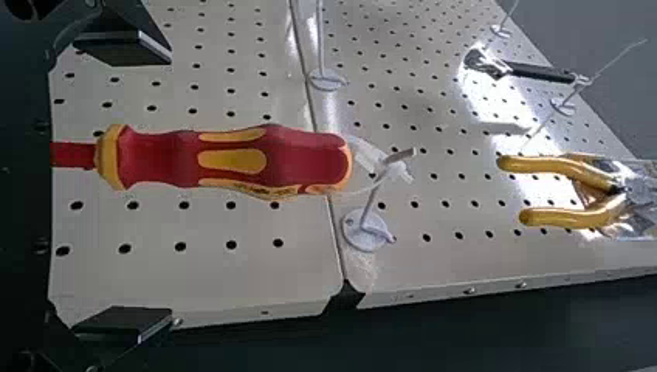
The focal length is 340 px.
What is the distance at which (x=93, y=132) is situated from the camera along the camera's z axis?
229 millimetres

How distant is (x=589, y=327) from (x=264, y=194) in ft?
0.96

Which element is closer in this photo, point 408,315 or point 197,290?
point 197,290

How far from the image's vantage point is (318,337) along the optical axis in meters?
0.21

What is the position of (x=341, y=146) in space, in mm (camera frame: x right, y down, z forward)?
(3, -17, 147)

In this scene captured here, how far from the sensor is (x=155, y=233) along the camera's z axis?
20.0cm

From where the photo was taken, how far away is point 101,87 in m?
0.25

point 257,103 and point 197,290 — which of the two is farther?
point 257,103

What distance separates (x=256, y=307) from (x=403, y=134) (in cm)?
20.3

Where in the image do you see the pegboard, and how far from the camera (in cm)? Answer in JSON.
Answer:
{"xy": [209, 282], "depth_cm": 19.2}

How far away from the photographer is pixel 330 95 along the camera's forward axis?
12.73 inches

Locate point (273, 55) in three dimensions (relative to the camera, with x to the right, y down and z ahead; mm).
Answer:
(-61, -130, 337)

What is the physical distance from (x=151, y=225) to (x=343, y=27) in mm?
325

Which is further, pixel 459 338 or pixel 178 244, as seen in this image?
pixel 459 338

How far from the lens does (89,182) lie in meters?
0.21

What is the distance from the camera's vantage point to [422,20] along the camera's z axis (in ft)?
1.57

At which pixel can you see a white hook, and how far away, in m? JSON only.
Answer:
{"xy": [368, 231], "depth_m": 0.238}

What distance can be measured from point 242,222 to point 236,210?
1.0 centimetres

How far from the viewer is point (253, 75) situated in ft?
1.02
